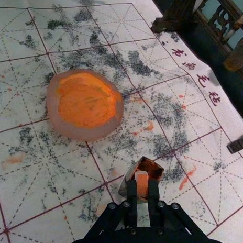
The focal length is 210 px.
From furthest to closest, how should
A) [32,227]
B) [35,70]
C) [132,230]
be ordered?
[35,70] > [32,227] > [132,230]

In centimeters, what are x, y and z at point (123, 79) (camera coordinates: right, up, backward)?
(0.3, 6.3, -30.7)

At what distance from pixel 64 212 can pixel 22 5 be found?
31.6cm

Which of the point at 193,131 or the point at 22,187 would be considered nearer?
the point at 22,187

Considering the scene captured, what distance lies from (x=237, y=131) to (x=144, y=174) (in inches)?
8.79

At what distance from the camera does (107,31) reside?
0.351 m

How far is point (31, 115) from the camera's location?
25.0 centimetres

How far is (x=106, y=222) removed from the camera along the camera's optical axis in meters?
0.119

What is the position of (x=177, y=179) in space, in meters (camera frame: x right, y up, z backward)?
(0.069, -0.071, -0.251)

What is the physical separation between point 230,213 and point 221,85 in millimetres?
206

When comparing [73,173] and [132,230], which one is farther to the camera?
[73,173]

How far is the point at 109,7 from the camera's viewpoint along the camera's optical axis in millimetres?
384

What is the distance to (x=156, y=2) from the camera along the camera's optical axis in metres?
0.428

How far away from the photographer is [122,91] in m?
0.296

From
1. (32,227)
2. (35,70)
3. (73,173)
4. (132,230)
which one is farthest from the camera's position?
(35,70)

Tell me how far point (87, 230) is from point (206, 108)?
23.3 cm

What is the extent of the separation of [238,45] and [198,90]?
0.286ft

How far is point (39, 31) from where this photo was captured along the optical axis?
1.029 ft

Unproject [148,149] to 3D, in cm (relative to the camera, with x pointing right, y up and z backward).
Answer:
(3.5, -3.5, -25.9)

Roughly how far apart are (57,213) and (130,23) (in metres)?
0.329

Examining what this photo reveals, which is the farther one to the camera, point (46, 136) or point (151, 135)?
point (151, 135)

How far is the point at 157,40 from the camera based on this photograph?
37.0 cm

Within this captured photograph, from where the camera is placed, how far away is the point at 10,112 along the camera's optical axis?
245 millimetres
